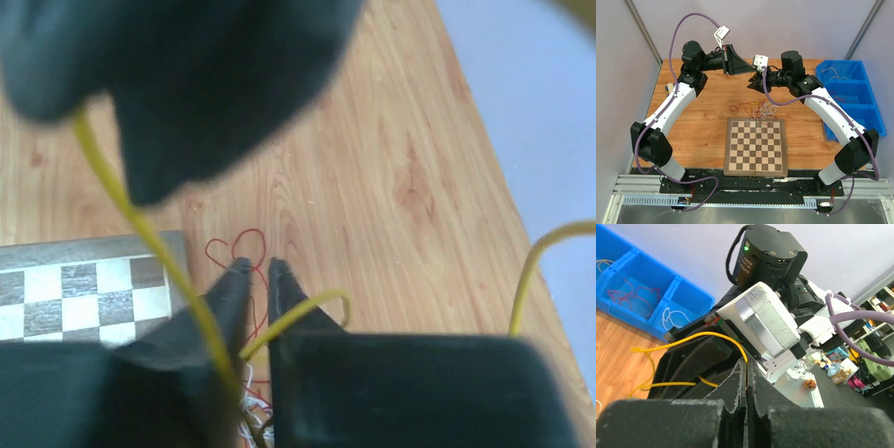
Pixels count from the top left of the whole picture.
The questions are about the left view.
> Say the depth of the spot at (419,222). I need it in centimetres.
53.6
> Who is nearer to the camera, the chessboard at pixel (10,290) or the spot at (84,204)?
chessboard at pixel (10,290)
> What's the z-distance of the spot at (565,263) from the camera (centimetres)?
53.1
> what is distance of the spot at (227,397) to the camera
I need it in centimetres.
7.0
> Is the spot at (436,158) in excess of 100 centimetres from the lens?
no
